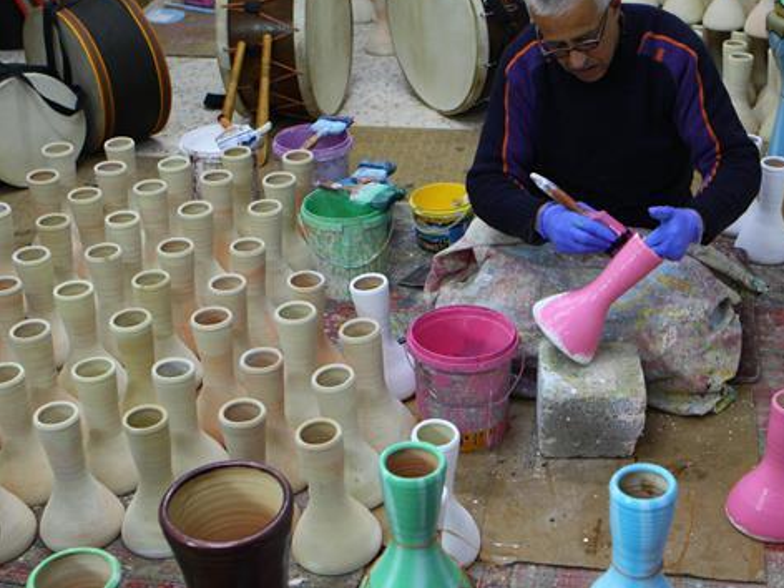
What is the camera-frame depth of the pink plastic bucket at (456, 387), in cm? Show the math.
Opposite edges: (466, 305), (467, 452)
Physical span parallel to the image plane ≈ 32.5 cm
Apparent span = sqrt((467 - 466)^2 + (452 - 305)^2) = 147 px
Focal length ≈ 1140 px
Distance = focal length * physical span / apparent span = 1140 * 32.5 / 147 = 252.0 cm
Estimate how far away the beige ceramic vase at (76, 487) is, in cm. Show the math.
Opposite edges: (73, 402), (80, 547)
Physical span parallel to the image plane ≈ 28.2 cm
Apparent span = sqrt((80 - 73)^2 + (547 - 402)^2) = 145 px
Distance = focal length * physical span / apparent span = 1140 * 28.2 / 145 = 221.7 cm
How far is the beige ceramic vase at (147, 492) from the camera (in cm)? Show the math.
Opposite edges: (149, 404), (146, 558)
Physical span parallel to the image plane ≈ 28.8 cm
Apparent span = sqrt((149 - 146)^2 + (558 - 404)^2) = 154 px
Distance = focal length * physical span / apparent span = 1140 * 28.8 / 154 = 213.2 cm
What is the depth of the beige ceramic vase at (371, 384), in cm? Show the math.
Opposite edges: (348, 320), (395, 443)
Physical span parallel to the image plane ≈ 27.4 cm
Apparent span = sqrt((395 - 348)^2 + (443 - 320)^2) = 132 px
Distance = focal length * physical span / apparent span = 1140 * 27.4 / 132 = 236.6 cm
